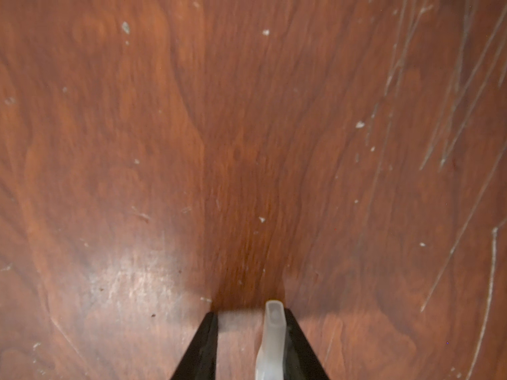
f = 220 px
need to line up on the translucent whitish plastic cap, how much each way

Move the gripper 0.8 centimetres to the right and 1.6 centimetres down.

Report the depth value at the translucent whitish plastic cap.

Maybe 9.6 centimetres.

